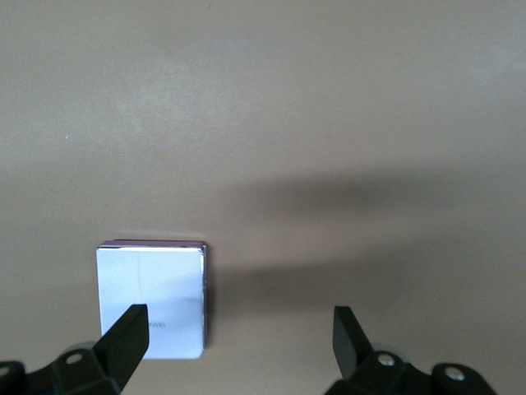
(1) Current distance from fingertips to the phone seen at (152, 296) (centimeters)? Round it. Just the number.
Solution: 9
